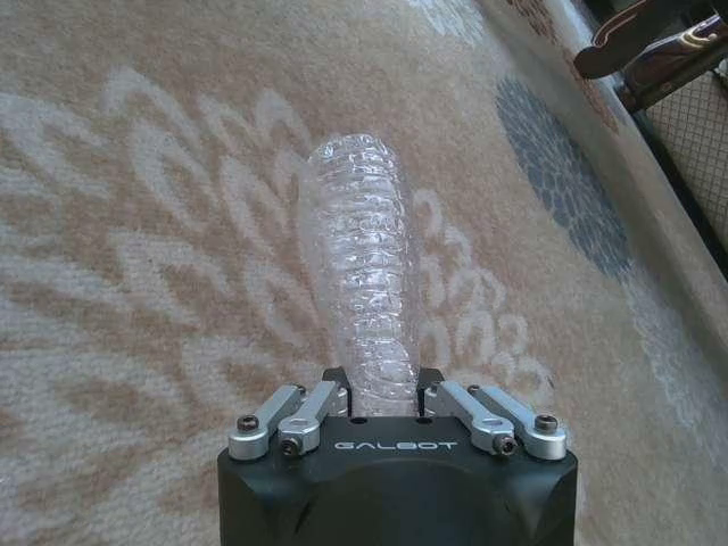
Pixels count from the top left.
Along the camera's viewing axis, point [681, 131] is 154.1 centimeters out.
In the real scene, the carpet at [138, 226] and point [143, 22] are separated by 13.9 centimeters, point to point.
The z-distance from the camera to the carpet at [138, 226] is 20.1 centimeters.
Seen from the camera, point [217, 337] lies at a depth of 20.4 centimeters.
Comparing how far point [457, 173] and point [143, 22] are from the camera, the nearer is point [143, 22].
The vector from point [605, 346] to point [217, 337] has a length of 46.6 centimeters.
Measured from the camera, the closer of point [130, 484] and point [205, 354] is point [130, 484].
